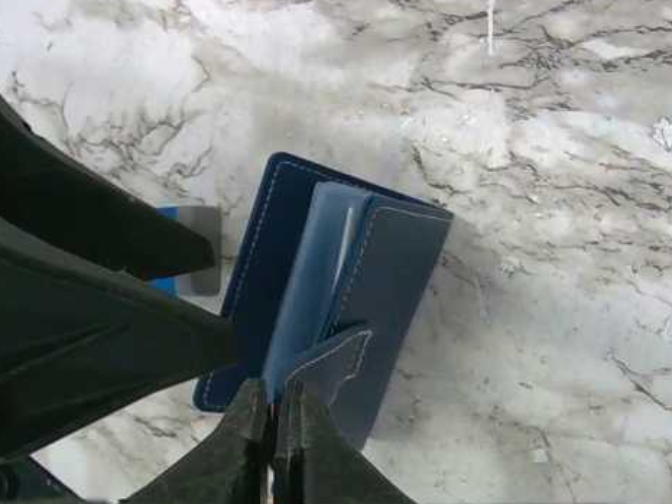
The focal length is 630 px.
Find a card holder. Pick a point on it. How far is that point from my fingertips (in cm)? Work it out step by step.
Where the fingertips would meet: at (282, 393), depth ~ 14.9 cm
Card holder: at (343, 240), depth ~ 19.5 cm
Ahead = object depth - fingertip depth = 19.5 - 14.9 = 4.6 cm
Right of the fingertips ~ 1.7 cm
Down from the fingertips ~ -4.2 cm
Total distance = sqrt(ahead**2 + right**2 + down**2) = sqrt(4.6**2 + 1.7**2 + (-4.2)**2) = 6.5 cm
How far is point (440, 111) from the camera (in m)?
0.252
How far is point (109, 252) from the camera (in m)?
0.238
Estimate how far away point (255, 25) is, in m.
0.296
